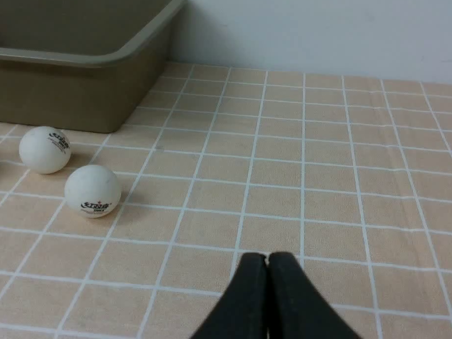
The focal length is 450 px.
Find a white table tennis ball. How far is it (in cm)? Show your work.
Position in the image: (45, 145)
Endpoints: (45, 126), (45, 173)
Apparent span = 173 - 126 = 47 px
Physical span ≈ 3.9 cm
Depth = focal length * physical span / apparent span = 450 * 3.9 / 47 = 37.3 cm
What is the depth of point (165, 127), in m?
0.463
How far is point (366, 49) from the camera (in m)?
0.558
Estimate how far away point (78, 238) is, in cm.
32.9
